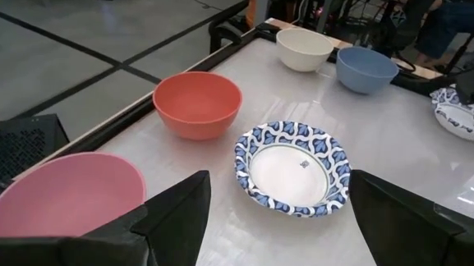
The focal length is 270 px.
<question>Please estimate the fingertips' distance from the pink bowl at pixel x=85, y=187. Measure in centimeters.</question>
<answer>about 33.2 centimeters</answer>
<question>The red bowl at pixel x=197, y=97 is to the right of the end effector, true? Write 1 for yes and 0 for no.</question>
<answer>0</answer>
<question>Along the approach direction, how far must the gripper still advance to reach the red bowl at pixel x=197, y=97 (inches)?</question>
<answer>about 16.6 inches</answer>
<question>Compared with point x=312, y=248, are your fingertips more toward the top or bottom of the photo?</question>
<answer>top</answer>
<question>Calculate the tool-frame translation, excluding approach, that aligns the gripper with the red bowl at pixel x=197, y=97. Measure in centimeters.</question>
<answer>12.5 centimeters left, 5.1 centimeters down</answer>
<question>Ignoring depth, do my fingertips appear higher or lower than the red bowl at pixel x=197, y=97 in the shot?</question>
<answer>lower</answer>
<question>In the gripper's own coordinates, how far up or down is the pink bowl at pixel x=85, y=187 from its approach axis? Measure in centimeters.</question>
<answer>12.5 centimeters down</answer>
